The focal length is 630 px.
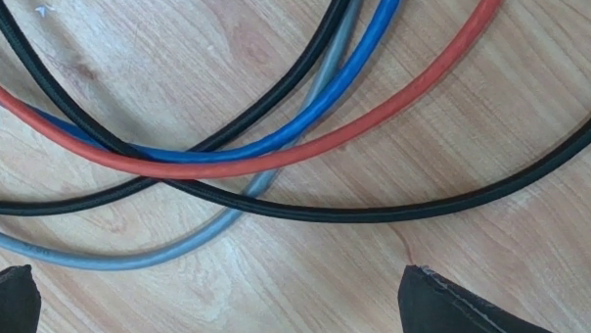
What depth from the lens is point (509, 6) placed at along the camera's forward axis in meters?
0.234

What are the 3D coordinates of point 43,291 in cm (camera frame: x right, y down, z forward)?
(-11.9, 5.9, 28.3)

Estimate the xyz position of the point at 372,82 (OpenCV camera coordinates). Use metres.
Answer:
(0.028, -0.031, 0.245)

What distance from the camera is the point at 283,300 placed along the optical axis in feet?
0.886

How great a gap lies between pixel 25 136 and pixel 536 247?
0.704 feet

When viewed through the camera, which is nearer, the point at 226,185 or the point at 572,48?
the point at 572,48

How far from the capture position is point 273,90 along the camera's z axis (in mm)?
245

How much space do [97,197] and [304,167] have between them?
3.54 inches

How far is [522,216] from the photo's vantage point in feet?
0.823

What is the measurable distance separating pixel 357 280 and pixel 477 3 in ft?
0.377

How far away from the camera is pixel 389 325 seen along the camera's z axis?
0.879 feet

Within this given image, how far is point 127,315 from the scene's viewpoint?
0.281 m

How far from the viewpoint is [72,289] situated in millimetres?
281

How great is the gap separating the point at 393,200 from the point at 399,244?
0.019 metres

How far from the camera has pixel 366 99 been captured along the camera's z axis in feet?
0.809

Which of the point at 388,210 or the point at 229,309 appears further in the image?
the point at 229,309

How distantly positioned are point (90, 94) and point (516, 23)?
0.165 meters

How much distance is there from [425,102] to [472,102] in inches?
0.65

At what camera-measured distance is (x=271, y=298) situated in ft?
0.889

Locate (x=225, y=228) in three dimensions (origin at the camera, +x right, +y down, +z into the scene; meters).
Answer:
(-0.030, 0.026, 0.263)

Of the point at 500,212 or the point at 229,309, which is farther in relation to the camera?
the point at 229,309
